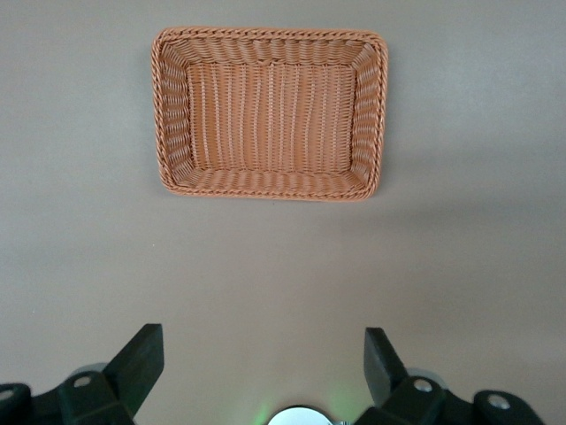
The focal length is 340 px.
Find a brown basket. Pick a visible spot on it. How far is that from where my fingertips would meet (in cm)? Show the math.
Where the fingertips would meet: at (264, 346), depth ≈ 16.4 cm
Brown basket: at (268, 112), depth ≈ 56.4 cm
Forward = object depth - fingertip depth = 56.4 - 16.4 = 40.0 cm
Right of the fingertips ≈ -1.8 cm
Down from the fingertips ≈ -23.2 cm
Total distance = √(forward² + right² + down²) = √(40.0² + (-1.8)² + (-23.2)²) = 46.3 cm
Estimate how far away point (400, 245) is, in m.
0.615
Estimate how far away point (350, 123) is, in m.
0.561
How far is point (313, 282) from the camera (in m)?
0.638
